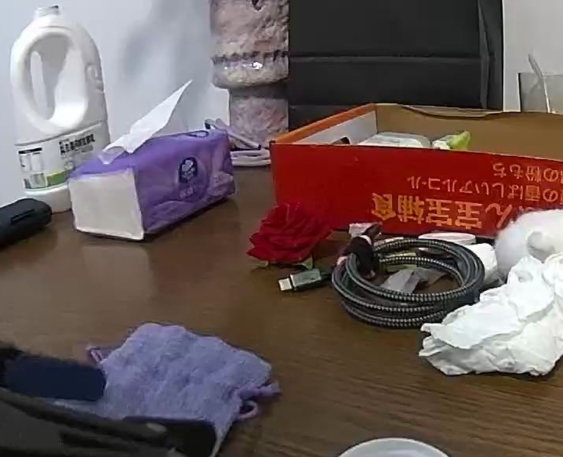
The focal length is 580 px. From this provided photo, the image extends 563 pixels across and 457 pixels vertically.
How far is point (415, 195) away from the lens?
0.418m

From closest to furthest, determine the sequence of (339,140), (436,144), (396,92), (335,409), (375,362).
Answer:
(335,409), (375,362), (436,144), (339,140), (396,92)

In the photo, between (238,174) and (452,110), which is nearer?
(452,110)

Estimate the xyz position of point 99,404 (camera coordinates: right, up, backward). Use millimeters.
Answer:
(-88, -78, -257)

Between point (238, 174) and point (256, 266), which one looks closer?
point (256, 266)

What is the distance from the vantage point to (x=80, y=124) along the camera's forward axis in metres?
0.651

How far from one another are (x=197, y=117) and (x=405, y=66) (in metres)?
0.466

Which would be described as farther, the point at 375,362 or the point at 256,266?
the point at 256,266

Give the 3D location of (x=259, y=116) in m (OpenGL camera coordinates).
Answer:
(-0.034, 0.156, -0.803)

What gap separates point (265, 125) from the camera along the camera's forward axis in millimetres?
803

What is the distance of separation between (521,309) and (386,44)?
47.7cm

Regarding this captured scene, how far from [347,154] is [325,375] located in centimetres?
20.5

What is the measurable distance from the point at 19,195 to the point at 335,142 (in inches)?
46.47

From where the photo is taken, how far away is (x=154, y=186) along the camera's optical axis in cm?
49.8

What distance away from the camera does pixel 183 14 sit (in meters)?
0.970

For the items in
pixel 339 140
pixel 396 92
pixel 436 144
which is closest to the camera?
pixel 436 144

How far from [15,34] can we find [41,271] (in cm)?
106.1

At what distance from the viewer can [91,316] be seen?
1.239 ft

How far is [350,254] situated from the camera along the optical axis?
0.362 meters

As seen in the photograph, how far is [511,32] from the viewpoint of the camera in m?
0.670

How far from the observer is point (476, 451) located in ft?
0.686

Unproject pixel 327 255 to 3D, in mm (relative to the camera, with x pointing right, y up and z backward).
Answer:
(33, -19, -420)

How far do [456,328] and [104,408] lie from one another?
17.0 cm
